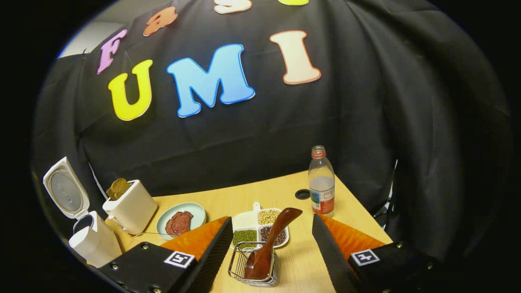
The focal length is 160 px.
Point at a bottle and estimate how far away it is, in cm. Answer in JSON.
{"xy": [321, 170], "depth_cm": 32.4}
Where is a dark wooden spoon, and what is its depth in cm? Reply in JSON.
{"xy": [258, 262], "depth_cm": 21.5}
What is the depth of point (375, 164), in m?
0.631
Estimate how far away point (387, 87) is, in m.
0.508
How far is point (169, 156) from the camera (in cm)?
66.0
